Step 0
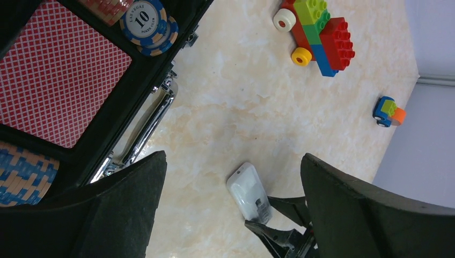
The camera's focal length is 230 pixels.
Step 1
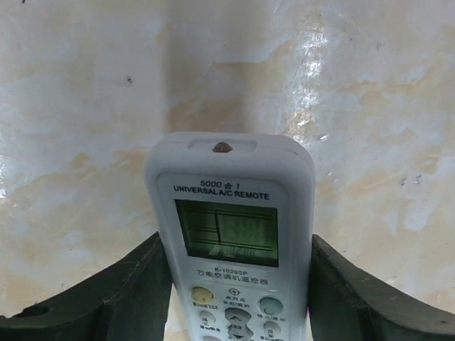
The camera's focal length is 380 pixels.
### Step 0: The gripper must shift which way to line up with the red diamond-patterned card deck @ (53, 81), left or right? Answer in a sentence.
Relative to the end effector, the red diamond-patterned card deck @ (53, 81) falls on the left.

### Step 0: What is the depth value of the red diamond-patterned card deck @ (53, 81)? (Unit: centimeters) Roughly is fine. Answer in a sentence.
From the lens, the red diamond-patterned card deck @ (53, 81) is about 16 centimeters away.

